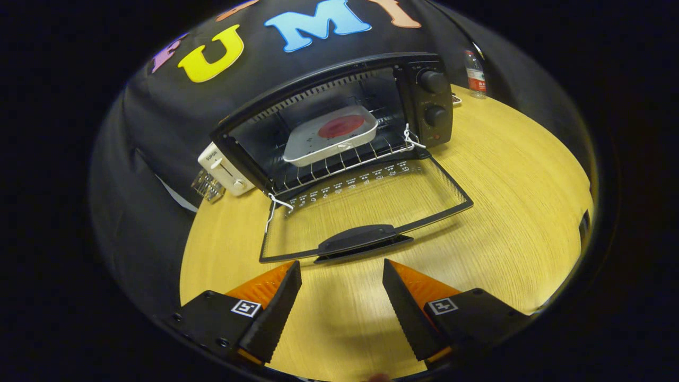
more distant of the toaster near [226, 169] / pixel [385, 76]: The toaster near [226, 169]
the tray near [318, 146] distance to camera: 0.243 m
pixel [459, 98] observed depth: 0.326 m
